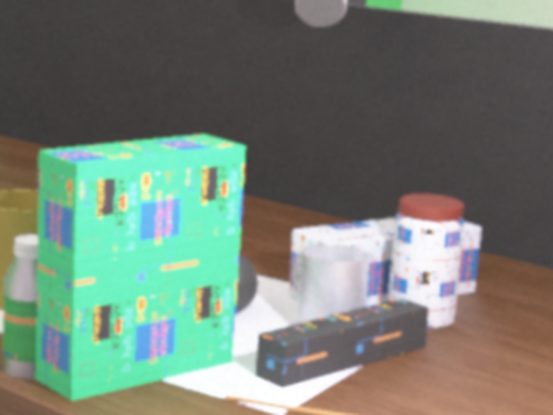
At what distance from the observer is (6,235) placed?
1294 mm

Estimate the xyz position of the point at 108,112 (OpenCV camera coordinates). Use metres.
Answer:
(-0.267, -0.151, 2.096)

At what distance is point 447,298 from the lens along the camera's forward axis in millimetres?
1349

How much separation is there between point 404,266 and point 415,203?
64 mm

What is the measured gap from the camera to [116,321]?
3.683ft

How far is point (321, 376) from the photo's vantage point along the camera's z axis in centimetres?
120.2

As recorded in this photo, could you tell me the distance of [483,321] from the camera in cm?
139.9

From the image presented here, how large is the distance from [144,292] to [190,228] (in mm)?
70

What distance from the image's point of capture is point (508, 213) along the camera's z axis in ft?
5.513

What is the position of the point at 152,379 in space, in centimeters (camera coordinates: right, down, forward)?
(-11.0, 15.3, 116.4)

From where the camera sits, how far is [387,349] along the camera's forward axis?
126.1cm

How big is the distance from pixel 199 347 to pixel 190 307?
42mm

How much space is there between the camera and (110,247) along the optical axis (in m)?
1.102

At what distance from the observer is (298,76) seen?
1853mm

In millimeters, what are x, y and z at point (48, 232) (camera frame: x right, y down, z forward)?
(-193, 21, 1107)
